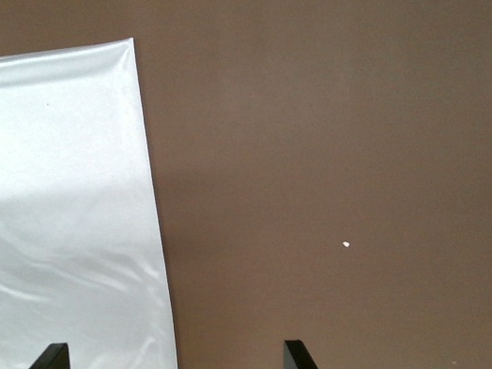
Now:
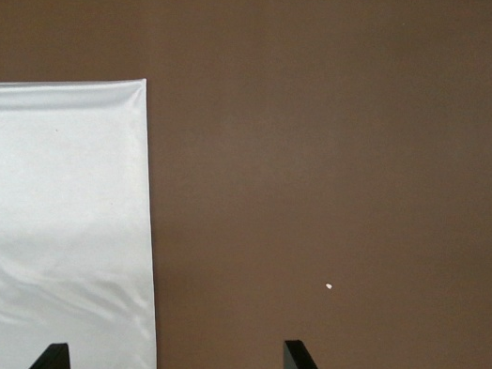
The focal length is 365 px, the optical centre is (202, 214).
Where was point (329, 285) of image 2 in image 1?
[346, 243]
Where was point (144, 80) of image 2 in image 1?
[130, 39]
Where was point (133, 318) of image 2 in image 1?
[147, 288]
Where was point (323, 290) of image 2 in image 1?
[340, 249]
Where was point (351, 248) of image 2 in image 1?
[369, 202]
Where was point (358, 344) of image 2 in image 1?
[379, 301]
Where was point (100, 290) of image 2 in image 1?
[112, 263]
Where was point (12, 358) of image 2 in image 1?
[37, 331]
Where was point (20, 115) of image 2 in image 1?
[9, 92]
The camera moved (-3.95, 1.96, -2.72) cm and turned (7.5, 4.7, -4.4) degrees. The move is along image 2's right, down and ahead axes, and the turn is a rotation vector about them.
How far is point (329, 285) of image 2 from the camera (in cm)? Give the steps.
Same point in image 1: (346, 243)
Lens distortion: small
Corrected for the turn = (346, 243) rotated by (-7.5, -4.7, 4.4) degrees = (311, 300)
Parallax in x = 311 - 329 = -18 px
Pixels from centre = 311 - 202 = 109 px
Depth = (focal length * move right - pixels from centre * move ahead) / parallax = (365 * (-3.95) - 109 * (-2.72)) / (-18) = (-1441.75 - (-296.48)) / (-18) = -1145.27 / (-18) = 63.6 cm
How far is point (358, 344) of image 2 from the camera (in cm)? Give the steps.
Same point in image 1: (379, 301)
Lens distortion: small
Corrected for the turn = (379, 301) rotated by (-7.5, -4.7, 4.4) degrees = (341, 362)
Parallax in y = 362 - 344 = 18 px
Pixels from centre = 362 - 214 = 148 px
Depth = (focal length * move down - pixels from centre * move ahead) / parallax = (365 * 1.96 - 148 * (-2.72)) / 18 = (715.4 - (-402.56)) / 18 = 1117.96 / 18 = 62.1 cm
